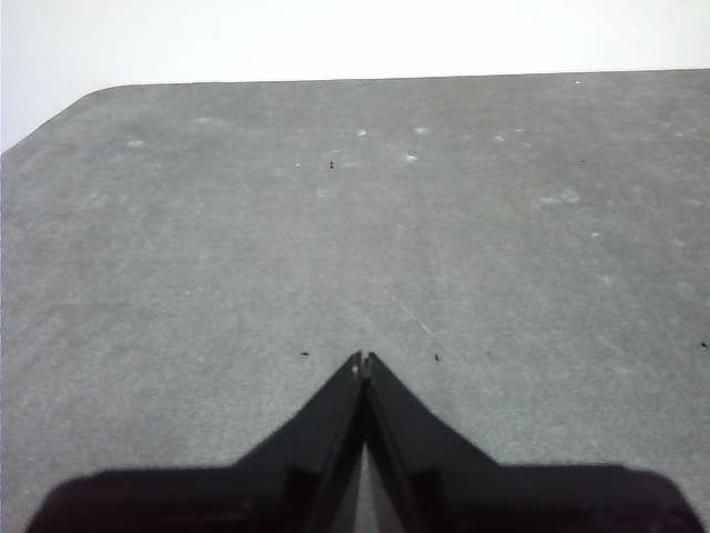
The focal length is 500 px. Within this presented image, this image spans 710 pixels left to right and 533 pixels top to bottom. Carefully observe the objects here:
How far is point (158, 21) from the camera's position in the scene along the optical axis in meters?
0.67

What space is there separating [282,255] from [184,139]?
0.27m

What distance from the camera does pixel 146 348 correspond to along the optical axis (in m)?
0.29

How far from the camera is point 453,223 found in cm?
39.0

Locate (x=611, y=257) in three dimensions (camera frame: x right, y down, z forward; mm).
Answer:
(171, -7, 348)

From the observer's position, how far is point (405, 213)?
1.322 ft

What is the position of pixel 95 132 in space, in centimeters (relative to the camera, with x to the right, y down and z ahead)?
(-30.1, -15.2, 57.1)

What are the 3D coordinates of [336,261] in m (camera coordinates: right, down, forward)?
(-0.019, -0.004, 0.352)

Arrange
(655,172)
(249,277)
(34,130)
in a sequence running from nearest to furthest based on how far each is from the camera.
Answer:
(249,277), (655,172), (34,130)

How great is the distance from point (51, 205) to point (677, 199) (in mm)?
518

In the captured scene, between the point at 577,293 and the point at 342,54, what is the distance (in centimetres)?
51.1

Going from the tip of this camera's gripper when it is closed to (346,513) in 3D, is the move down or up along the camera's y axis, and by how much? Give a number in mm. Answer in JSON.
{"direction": "down", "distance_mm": 25}

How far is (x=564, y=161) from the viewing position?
0.47m

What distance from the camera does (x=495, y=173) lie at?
457 mm

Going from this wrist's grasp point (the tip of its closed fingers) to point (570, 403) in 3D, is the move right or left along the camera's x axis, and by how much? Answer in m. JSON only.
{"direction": "right", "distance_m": 0.102}

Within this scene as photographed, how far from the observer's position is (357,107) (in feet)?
2.03

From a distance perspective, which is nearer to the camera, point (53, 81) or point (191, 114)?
point (191, 114)

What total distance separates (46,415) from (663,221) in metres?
0.42

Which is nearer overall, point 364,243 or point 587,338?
point 587,338

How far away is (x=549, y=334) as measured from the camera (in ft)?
0.95

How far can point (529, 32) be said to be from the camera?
0.67 meters

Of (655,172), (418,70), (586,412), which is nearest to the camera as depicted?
(586,412)

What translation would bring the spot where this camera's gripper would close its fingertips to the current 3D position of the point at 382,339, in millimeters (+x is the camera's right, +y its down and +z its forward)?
(11, 14, 156)

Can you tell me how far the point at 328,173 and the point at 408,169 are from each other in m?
0.07

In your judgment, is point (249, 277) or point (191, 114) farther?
point (191, 114)

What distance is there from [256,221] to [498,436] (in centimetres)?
24.9

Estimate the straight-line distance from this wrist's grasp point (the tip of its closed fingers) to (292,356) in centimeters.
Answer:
15.4
